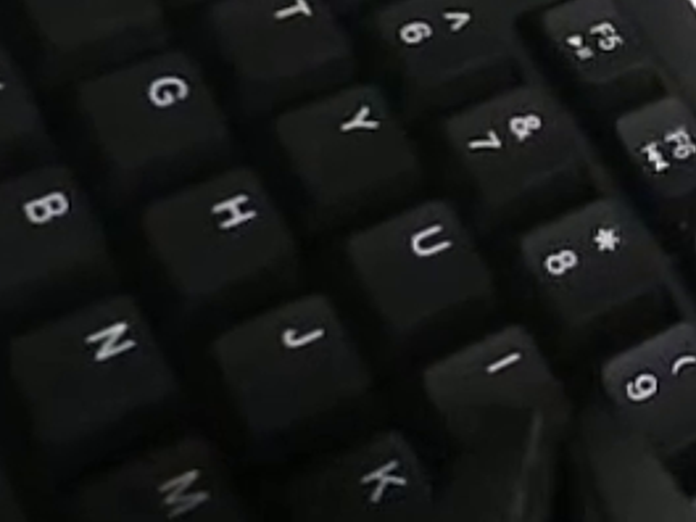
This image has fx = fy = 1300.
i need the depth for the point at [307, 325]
Roughly 15.2 cm.
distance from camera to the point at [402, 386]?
Roughly 15.1 cm.
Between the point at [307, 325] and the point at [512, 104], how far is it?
My estimate is 4.1 cm.
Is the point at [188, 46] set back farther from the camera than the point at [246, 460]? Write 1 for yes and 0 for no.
1
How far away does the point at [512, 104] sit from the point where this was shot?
16.7 cm from the camera.
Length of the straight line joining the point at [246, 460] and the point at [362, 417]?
Straight line: 1.3 cm.
